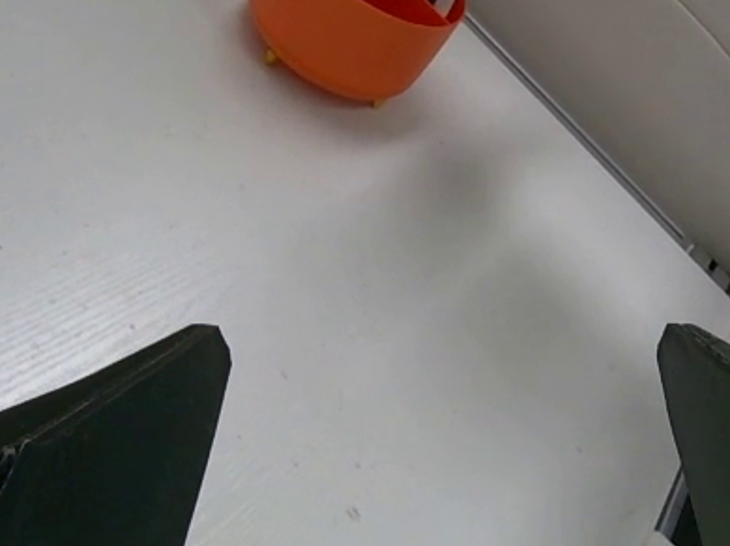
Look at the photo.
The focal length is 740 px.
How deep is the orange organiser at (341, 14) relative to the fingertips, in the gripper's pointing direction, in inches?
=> 14.0 inches.
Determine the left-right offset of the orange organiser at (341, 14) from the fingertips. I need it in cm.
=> 7.9 centimeters left.
